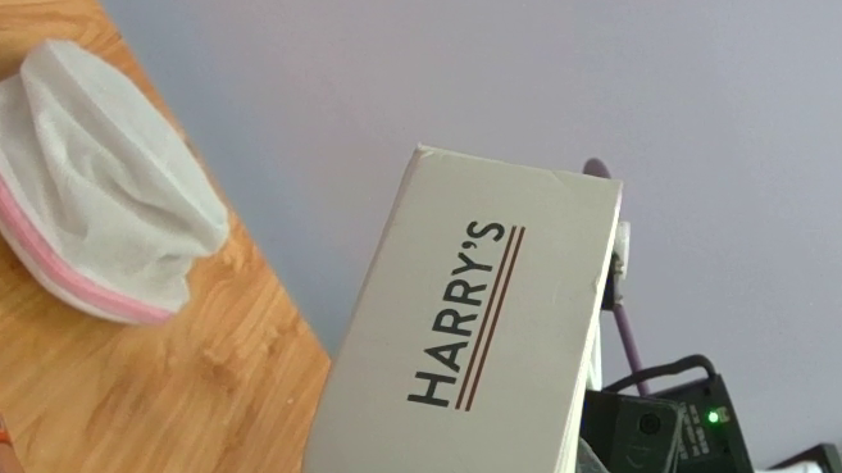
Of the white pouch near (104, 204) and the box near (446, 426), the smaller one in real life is the box.
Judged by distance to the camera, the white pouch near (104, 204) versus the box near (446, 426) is farther.
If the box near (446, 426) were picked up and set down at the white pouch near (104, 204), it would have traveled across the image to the left.
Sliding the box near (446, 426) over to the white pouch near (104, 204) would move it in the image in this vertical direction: up.
